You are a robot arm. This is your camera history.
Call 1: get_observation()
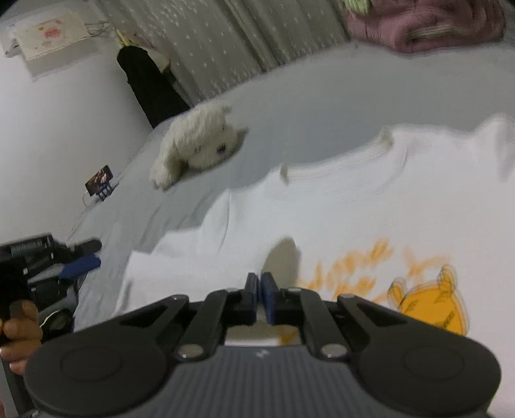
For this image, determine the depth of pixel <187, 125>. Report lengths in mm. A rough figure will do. It's roughly 447 millimetres from the lens.
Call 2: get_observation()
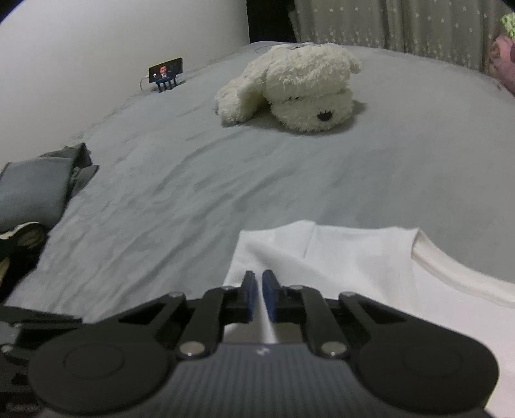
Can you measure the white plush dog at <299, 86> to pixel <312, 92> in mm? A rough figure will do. Straight line: 20 millimetres.
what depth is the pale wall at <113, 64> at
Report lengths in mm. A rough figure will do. I'd estimate 1099 millimetres.
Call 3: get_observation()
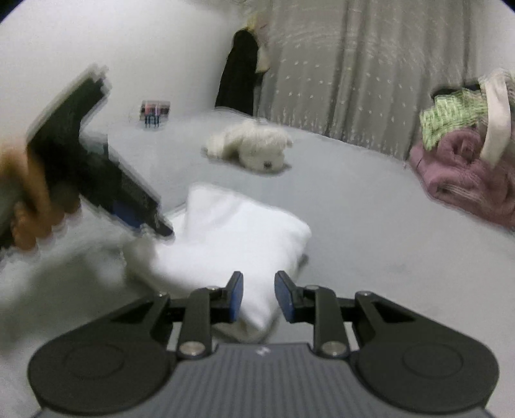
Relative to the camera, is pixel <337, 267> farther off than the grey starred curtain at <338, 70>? no
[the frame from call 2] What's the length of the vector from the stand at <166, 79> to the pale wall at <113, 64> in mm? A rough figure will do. Around 827 millimetres, point to point.
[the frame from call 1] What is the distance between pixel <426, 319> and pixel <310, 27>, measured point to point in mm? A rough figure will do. ~2421 millimetres
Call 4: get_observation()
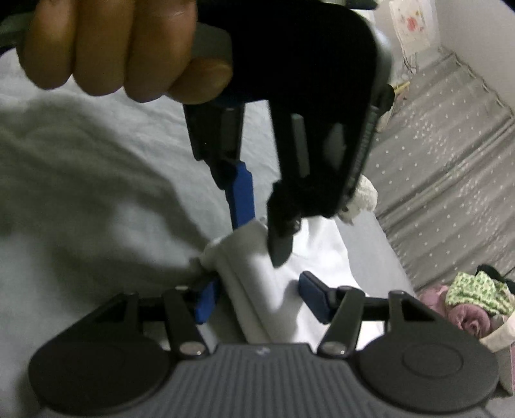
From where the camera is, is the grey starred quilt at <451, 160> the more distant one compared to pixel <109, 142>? yes
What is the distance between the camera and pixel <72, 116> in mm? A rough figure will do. 113 millimetres or so.
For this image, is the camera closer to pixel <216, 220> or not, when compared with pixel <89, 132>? no
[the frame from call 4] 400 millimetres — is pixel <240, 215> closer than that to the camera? yes
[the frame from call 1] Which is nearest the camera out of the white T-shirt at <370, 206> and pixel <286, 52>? The white T-shirt at <370, 206>.
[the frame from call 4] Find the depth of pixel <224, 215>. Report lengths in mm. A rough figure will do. Its depth is about 200 millimetres.
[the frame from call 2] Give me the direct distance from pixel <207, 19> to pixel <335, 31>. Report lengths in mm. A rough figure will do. About 1160 millimetres, straight-line.
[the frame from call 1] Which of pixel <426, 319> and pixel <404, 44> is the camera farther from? The farther one is pixel <404, 44>.
